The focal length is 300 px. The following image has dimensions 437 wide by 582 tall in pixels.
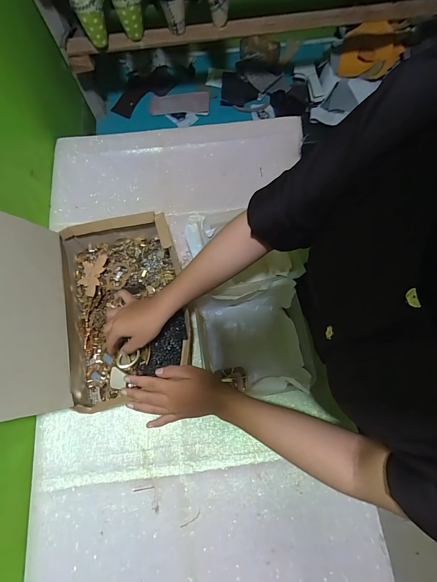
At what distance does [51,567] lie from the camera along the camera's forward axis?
19.74 inches

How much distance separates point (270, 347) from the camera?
580mm

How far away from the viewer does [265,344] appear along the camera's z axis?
583 millimetres

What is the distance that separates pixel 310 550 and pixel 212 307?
0.448 metres

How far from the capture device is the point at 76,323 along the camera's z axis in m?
0.567

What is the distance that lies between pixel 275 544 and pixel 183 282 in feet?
1.530

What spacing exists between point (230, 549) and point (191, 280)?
0.457 meters

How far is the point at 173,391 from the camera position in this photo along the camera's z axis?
1.422ft

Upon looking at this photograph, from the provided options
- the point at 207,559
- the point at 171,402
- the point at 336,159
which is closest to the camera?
the point at 336,159

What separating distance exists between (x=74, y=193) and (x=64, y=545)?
0.691 m

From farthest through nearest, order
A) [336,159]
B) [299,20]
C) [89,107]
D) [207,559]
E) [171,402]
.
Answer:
1. [89,107]
2. [299,20]
3. [207,559]
4. [171,402]
5. [336,159]

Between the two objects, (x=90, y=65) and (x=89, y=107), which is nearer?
(x=90, y=65)

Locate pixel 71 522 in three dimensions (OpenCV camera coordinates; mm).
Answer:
(-257, 403, 519)

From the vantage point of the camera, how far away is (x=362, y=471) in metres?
0.329

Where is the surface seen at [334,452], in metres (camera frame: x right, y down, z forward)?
(0.137, 0.191, 0.352)

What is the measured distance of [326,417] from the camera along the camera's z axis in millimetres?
561

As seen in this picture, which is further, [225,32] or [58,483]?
[225,32]

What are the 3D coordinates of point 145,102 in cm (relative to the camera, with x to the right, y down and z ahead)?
(-22.9, -59.7, 94.1)

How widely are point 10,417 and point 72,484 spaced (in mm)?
228

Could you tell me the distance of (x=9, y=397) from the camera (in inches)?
15.80

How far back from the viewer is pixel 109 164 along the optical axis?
714 mm

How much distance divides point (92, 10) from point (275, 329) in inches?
29.00
